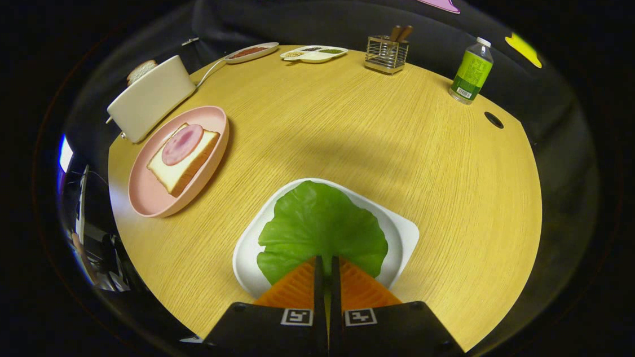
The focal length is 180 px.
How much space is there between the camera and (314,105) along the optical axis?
0.269m

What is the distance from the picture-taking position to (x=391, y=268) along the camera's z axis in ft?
0.431

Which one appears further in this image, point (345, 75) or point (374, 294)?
point (345, 75)

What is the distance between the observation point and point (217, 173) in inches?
8.47

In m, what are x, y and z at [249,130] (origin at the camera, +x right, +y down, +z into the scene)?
(-0.101, -0.082, 0.252)

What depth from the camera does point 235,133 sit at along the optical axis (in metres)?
0.254

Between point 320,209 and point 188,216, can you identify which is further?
point 188,216

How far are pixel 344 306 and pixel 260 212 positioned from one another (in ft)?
0.413

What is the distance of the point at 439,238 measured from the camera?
0.484ft

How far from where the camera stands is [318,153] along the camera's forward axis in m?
0.217

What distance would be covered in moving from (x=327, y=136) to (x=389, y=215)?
0.135 meters

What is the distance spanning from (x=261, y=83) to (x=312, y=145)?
249 millimetres

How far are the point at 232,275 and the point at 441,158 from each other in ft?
0.948

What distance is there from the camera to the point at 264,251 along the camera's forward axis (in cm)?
14.7

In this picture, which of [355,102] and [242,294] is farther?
[355,102]

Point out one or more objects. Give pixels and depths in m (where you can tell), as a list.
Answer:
- pink plate (150,195)
- white tray (403,233): 0.144 m

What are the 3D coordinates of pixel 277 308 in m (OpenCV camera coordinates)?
(-0.021, 0.069, 0.064)

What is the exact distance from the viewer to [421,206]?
0.553 feet
